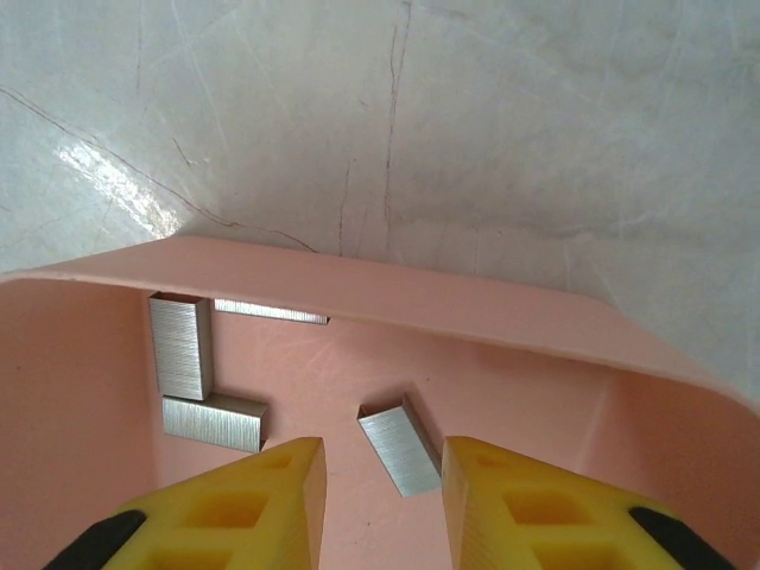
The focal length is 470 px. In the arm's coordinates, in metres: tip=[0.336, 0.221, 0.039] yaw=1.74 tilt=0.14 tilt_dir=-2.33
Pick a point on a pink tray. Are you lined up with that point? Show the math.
Pink tray: at (539, 373)
Where the gripper would land: (388, 404)
Error right in the image ~ 0.036 m
Error up in the image ~ 0.008 m
Image right, in the arm's axes = (cos(yaw), sin(yaw)) = (cos(1.74), sin(1.74)) = (-0.168, 0.986)
Image up, in the arm's axes = (-sin(yaw), cos(yaw)) = (-0.986, -0.168)
Move = error right * image right + error up * image up = 0.036 * (-0.168, 0.986) + 0.008 * (-0.986, -0.168) = (-0.014, 0.034) m
New position = tip + move = (0.336, 0.221) + (-0.014, 0.034) = (0.322, 0.255) m
Length of the move = sqrt((-0.014)**2 + 0.034**2) = 0.037 m
Lined up (within 0.02 m)? 0.037 >= 0.02, so no
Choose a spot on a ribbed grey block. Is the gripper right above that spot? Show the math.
Ribbed grey block: at (181, 317)
Where the gripper would land: (388, 404)
Error right in the image ~ -0.049 m
Error up in the image ~ 0.022 m
Image right, in the arm's axes = (cos(yaw), sin(yaw)) = (cos(1.74), sin(1.74)) = (-0.168, 0.986)
Image up, in the arm's axes = (-sin(yaw), cos(yaw)) = (-0.986, -0.168)
Move = error right * image right + error up * image up = -0.049 * (-0.168, 0.986) + 0.022 * (-0.986, -0.168) = (-0.013, -0.052) m
New position = tip + move = (0.336, 0.221) + (-0.013, -0.052) = (0.323, 0.169) m
Length of the move = sqrt((-0.013)**2 + (-0.052)**2) = 0.054 m
Lined up (within 0.02 m)? 0.054 >= 0.02, so no
